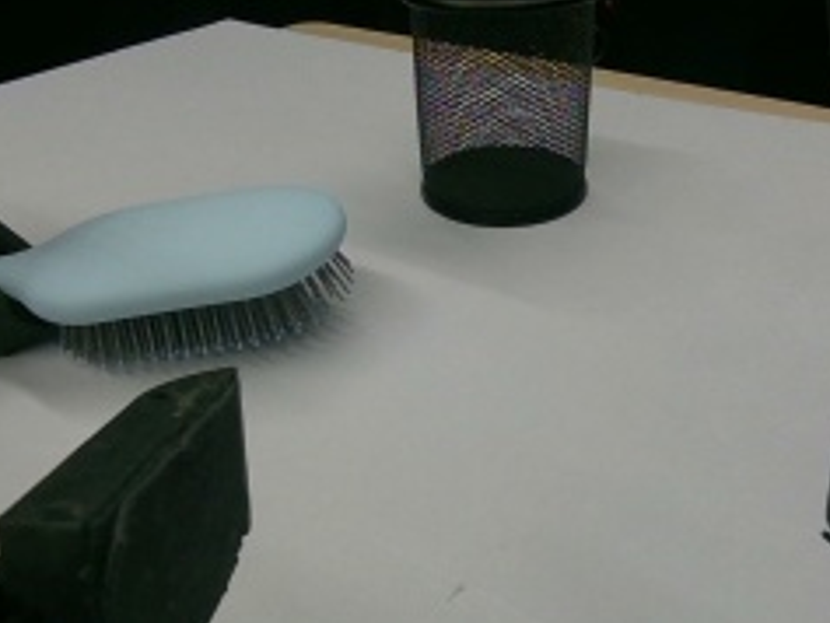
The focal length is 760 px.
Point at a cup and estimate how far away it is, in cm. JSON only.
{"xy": [502, 12], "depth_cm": 29.4}
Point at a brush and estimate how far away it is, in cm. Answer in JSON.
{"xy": [208, 274], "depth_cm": 25.7}
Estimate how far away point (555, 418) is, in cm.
25.0
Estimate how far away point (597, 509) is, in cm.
21.9
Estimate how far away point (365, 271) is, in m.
0.33
